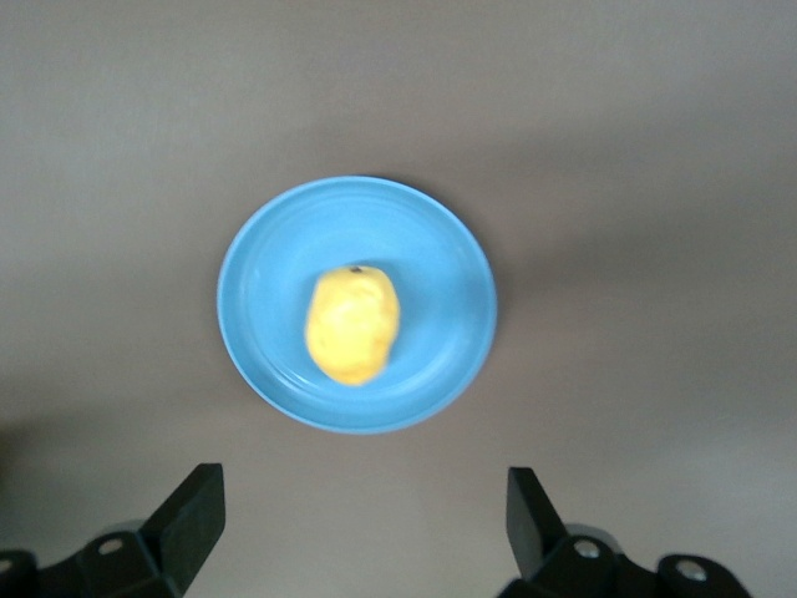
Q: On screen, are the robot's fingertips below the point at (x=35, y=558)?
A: No.
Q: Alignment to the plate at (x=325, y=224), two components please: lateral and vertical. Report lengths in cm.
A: Left: 4.2 centimeters, then up: 9.3 centimeters.
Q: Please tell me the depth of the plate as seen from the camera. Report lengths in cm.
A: About 34.8 centimeters.
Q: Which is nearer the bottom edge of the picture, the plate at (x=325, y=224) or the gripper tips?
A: The gripper tips.
